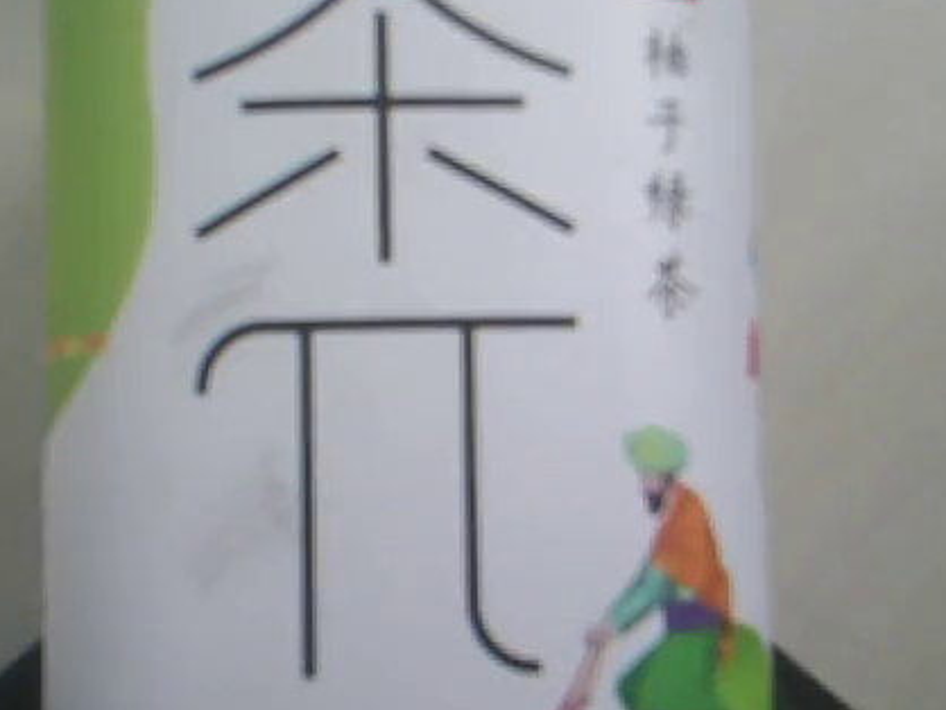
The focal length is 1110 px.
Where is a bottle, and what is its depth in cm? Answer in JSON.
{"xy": [408, 679], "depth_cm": 7.7}
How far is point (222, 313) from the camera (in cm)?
8.0
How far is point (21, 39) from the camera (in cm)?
15.0
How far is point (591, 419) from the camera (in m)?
0.08
